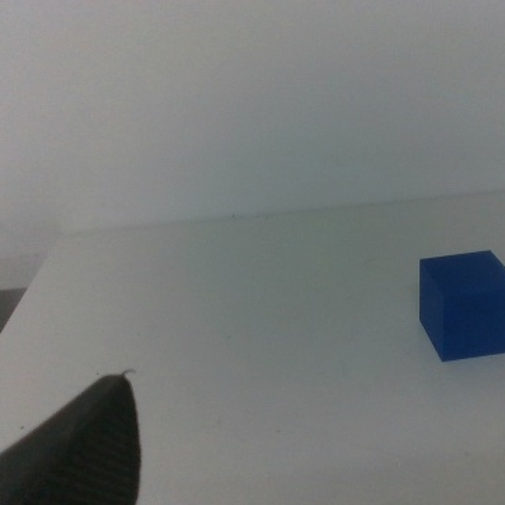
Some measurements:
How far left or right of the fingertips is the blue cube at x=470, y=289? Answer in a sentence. Taken left-right from the claw, the blue cube at x=470, y=289 is located 9.4 cm right.
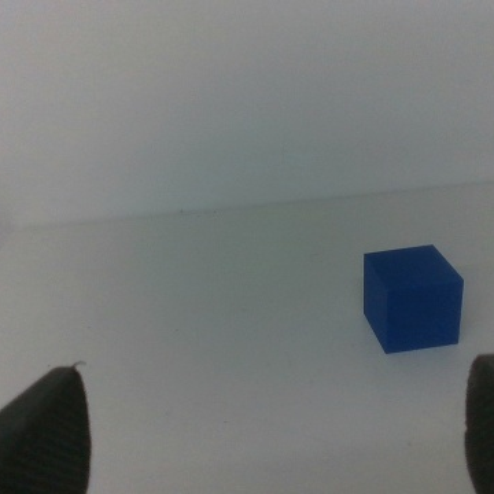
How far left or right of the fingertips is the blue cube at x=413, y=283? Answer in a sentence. Taken left-right from the claw, the blue cube at x=413, y=283 is located 9.5 cm right.
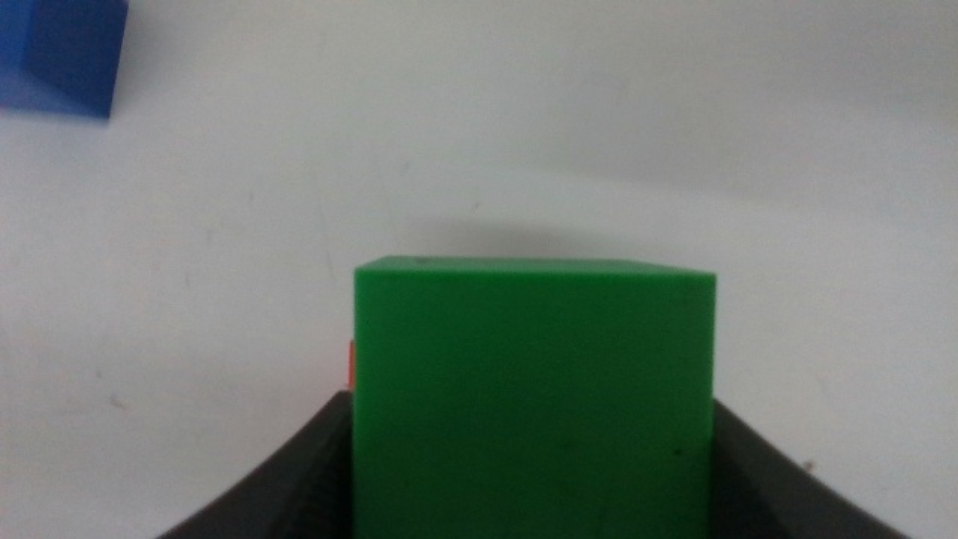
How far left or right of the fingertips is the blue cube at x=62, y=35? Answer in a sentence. Taken left-right from the claw, the blue cube at x=62, y=35 is located 14.2 cm left.
